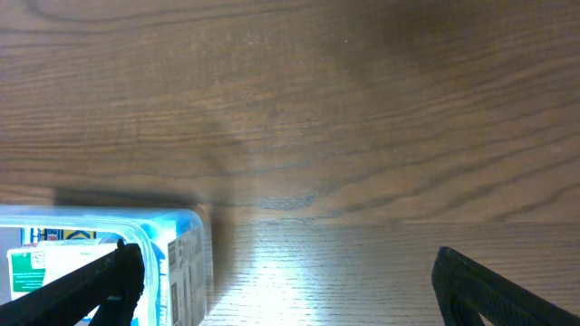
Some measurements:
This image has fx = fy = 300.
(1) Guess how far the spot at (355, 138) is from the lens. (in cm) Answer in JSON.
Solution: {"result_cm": 25.0}
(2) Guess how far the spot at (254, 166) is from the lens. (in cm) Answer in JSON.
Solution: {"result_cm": 27.0}
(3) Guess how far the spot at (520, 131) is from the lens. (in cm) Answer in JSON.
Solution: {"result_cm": 22.3}
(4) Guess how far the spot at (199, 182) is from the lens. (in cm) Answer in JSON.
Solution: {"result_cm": 28.2}
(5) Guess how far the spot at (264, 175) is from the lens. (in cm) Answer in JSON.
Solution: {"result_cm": 26.8}
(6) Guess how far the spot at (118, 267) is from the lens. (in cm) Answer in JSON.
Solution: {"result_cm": 8.2}
